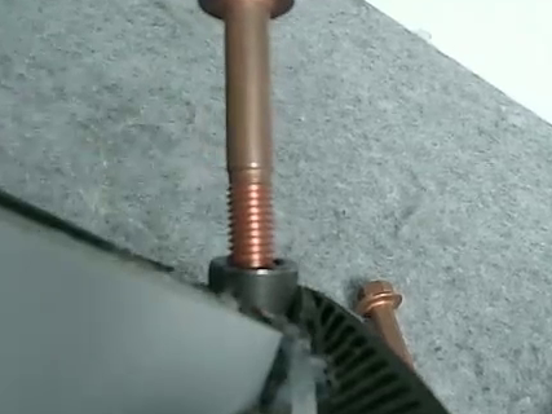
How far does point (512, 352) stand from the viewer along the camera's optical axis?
0.863ft

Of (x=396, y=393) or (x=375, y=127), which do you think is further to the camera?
(x=375, y=127)

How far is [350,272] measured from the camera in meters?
0.263

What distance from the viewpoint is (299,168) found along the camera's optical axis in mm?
300

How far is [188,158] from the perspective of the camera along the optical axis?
10.95 inches

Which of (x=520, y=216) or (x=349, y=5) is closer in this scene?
(x=520, y=216)

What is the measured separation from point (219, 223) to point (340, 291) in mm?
61

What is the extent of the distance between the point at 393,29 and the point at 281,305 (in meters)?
0.384

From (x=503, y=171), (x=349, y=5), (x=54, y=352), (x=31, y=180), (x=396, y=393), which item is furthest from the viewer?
(x=349, y=5)

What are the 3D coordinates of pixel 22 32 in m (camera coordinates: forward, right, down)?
(0.300, -0.130, -0.089)

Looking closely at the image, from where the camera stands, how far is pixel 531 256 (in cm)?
31.3

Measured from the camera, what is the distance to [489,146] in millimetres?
375

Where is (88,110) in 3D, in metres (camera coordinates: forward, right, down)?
(0.278, -0.089, -0.046)

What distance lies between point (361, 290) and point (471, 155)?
158 mm

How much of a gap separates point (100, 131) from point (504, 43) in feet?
0.988

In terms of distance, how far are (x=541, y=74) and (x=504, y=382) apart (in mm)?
254

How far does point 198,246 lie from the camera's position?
245 millimetres

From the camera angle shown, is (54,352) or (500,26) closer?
(54,352)

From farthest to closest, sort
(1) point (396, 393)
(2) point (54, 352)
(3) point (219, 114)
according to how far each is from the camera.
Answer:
1. (3) point (219, 114)
2. (1) point (396, 393)
3. (2) point (54, 352)

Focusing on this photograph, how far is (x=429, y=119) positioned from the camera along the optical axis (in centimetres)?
37.4

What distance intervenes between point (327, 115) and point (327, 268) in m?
0.114

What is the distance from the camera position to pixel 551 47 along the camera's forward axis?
0.404 metres

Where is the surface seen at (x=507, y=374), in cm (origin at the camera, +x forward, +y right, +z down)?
(25.3, 10.0, 7.2)
